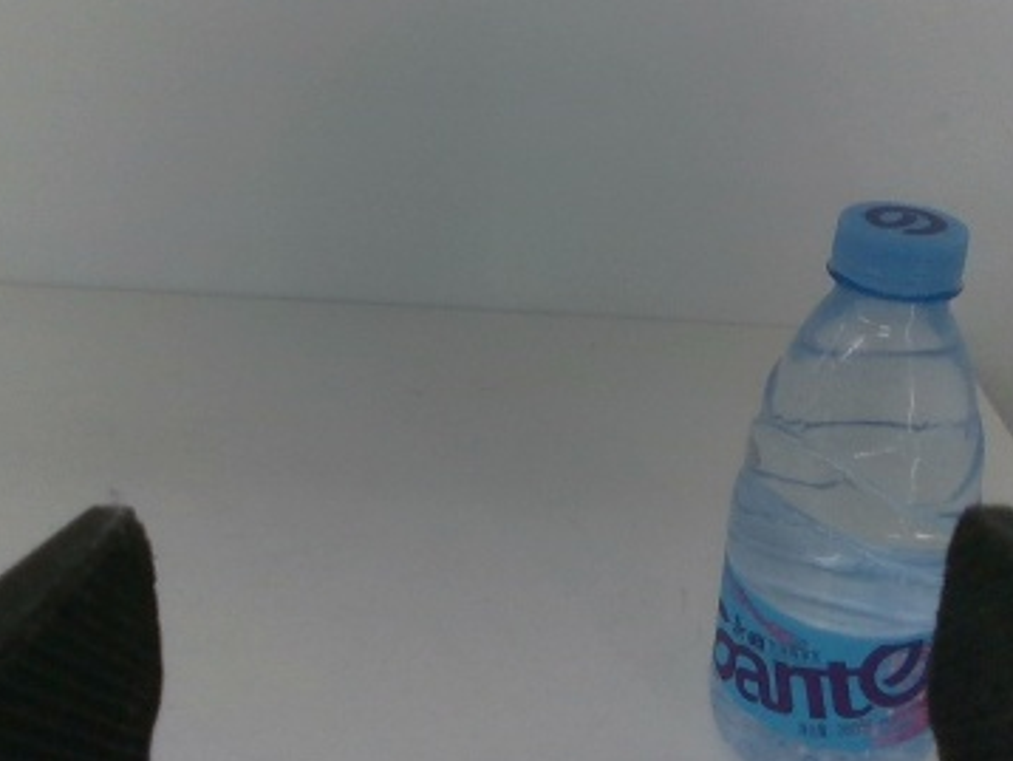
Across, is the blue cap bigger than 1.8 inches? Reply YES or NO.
NO
